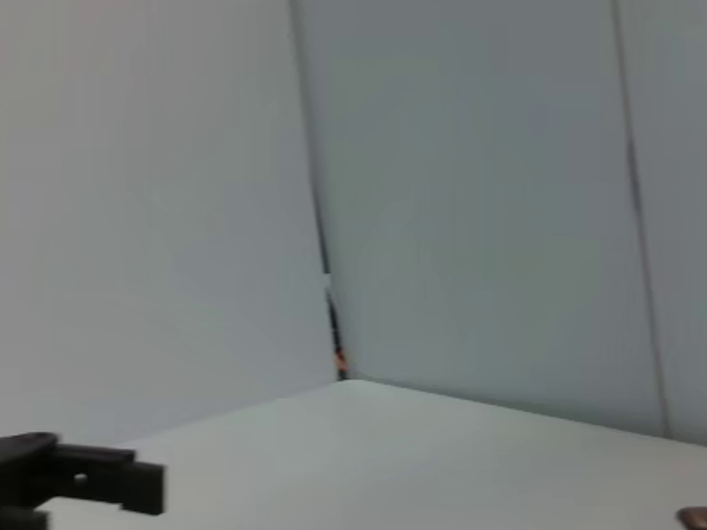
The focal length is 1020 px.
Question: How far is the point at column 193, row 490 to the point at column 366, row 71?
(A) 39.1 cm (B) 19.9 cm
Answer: A

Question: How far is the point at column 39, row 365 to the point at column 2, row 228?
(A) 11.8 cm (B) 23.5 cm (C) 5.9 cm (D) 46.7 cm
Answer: A

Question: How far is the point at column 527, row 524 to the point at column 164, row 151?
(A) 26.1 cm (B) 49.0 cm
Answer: B

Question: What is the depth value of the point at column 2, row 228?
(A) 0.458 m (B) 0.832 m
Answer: B

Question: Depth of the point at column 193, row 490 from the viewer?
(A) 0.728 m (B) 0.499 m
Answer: A

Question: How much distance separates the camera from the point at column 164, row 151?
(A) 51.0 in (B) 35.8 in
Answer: B

